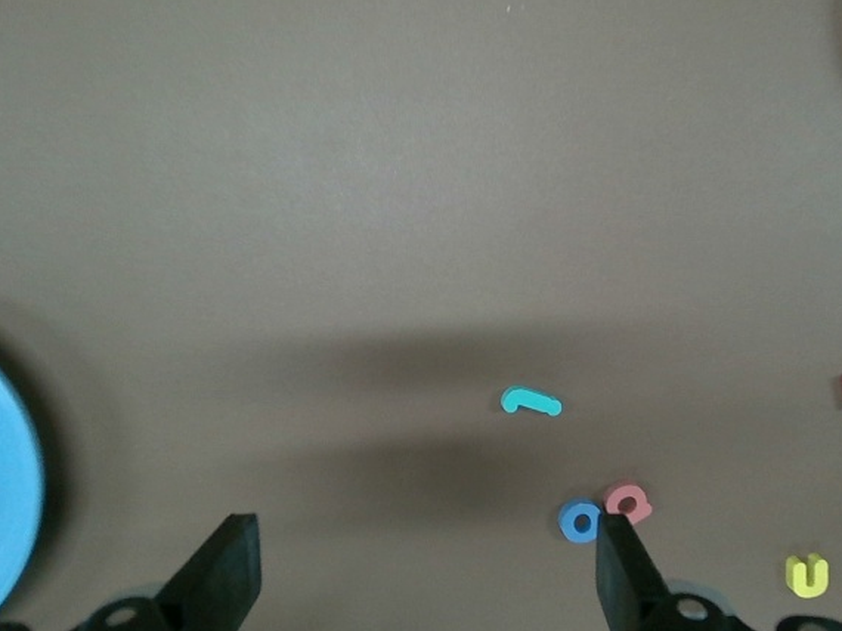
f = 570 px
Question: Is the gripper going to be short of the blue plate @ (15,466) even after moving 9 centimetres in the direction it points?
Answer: yes

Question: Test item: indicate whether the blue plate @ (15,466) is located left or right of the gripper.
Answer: left

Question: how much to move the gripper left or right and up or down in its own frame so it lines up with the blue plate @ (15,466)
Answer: left: 21.4 centimetres, down: 2.6 centimetres

